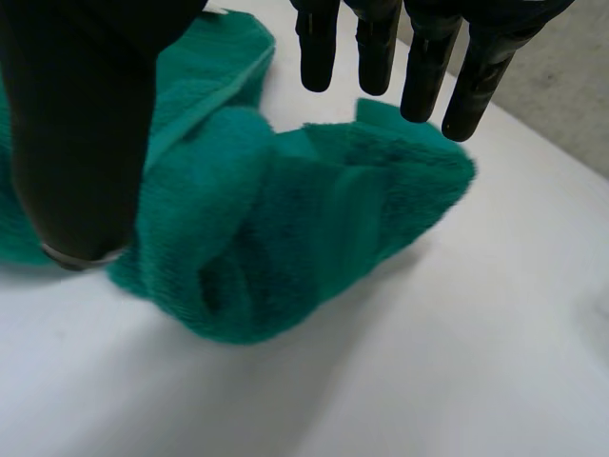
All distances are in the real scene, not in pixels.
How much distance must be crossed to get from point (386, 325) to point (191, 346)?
0.388 ft

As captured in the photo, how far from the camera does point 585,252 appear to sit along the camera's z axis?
39.2 centimetres

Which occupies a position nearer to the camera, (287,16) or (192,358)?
(192,358)

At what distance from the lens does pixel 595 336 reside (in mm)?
299

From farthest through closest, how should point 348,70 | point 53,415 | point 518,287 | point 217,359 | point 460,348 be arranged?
point 348,70, point 518,287, point 460,348, point 217,359, point 53,415

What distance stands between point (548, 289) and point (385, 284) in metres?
0.169

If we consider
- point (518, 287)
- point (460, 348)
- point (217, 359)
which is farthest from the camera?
point (518, 287)

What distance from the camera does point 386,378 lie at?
0.209 meters

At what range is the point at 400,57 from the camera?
0.642 meters

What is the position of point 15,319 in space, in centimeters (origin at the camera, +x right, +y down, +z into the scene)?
(-12.7, 4.2, 16.5)

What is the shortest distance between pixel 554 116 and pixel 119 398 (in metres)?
0.724

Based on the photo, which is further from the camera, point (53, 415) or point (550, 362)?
point (550, 362)

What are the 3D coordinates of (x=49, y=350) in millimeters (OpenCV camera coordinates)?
(-110, 54, 161)

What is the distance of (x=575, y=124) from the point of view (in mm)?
604

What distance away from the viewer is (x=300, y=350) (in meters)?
0.201

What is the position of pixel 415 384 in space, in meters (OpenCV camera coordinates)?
(0.065, 0.091, 0.213)

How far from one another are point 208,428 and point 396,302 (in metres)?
0.140

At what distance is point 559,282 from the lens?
335 mm

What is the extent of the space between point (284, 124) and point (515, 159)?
340 mm

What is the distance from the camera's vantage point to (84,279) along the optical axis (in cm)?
18.6

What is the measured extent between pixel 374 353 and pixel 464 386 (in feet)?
0.200

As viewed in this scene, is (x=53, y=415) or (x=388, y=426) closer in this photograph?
(x=53, y=415)

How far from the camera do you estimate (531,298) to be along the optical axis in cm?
30.4
